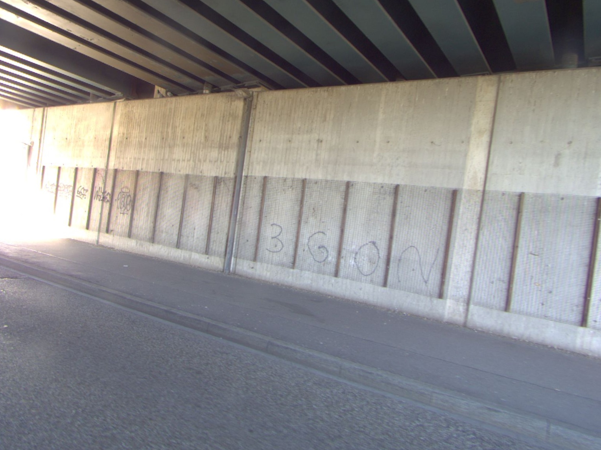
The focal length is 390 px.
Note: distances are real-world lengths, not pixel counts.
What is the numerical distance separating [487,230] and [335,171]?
125 inches

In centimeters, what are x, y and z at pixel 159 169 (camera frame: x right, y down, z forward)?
(-416, -159, 1118)

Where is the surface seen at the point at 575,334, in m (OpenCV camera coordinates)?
(4.40, 1.70, 6.51)

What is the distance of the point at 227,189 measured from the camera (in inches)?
391

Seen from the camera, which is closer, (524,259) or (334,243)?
(524,259)

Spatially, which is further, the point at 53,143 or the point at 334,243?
the point at 53,143

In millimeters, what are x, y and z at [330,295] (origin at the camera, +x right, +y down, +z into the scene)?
(632, 1470, 8423)

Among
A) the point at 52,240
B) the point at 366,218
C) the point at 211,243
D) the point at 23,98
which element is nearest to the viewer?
the point at 366,218

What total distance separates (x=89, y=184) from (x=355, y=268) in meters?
9.62

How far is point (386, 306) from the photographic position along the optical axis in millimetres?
7885

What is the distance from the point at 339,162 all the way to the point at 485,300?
387 centimetres

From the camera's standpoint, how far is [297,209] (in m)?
8.97

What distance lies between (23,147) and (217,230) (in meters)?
10.3

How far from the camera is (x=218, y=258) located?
992cm

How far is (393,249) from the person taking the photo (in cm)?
788

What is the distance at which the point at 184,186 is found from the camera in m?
10.7

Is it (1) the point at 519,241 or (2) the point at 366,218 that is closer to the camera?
(1) the point at 519,241

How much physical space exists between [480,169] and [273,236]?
4542mm

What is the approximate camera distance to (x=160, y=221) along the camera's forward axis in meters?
11.0

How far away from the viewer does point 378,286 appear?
26.1ft

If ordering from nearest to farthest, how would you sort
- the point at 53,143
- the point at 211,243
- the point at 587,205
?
the point at 587,205 → the point at 211,243 → the point at 53,143

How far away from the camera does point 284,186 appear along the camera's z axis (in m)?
9.16

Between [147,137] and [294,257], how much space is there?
6.12m
